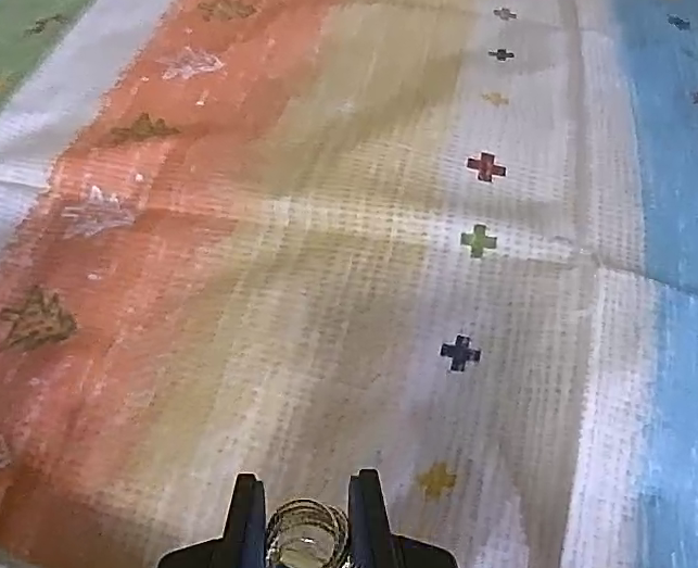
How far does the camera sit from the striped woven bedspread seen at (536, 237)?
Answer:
12.0 in
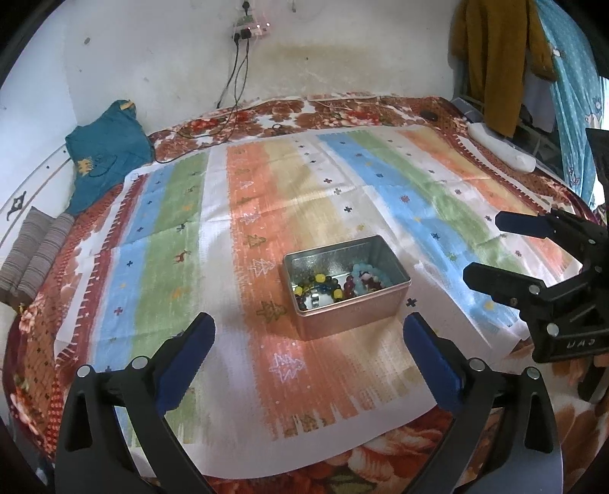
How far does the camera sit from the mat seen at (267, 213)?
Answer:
18.3 in
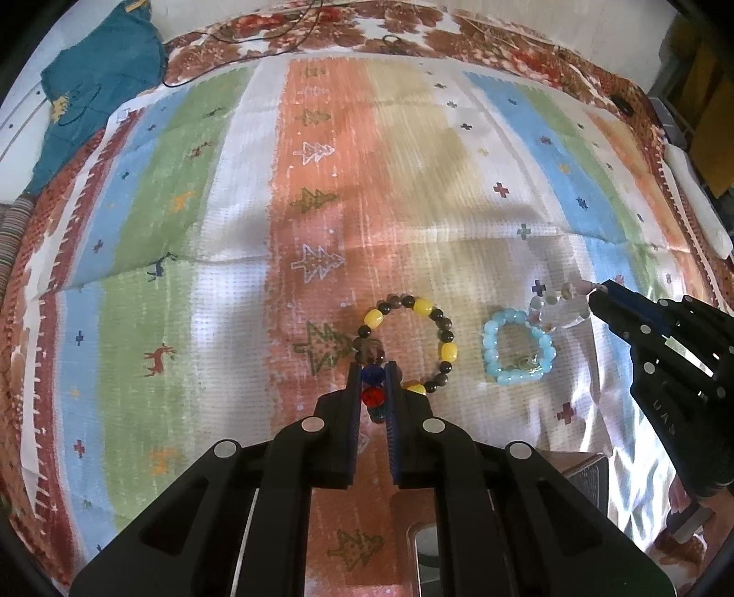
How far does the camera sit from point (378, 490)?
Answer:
6.5 in
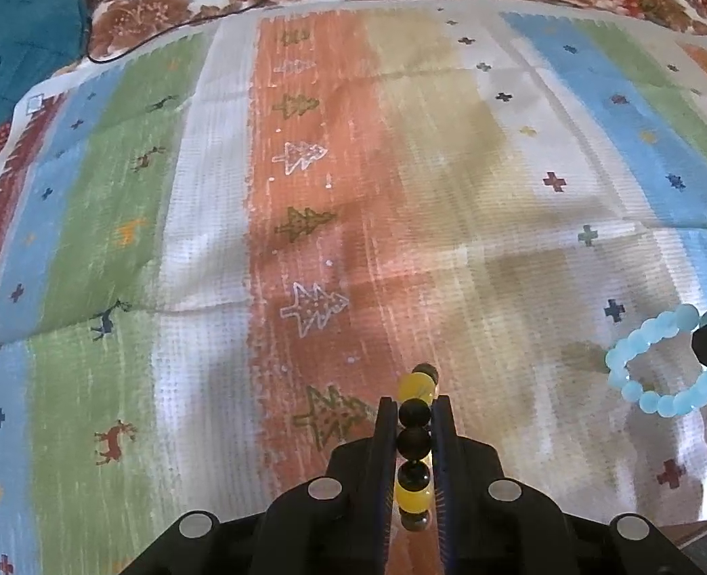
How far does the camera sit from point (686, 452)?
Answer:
7.2 in
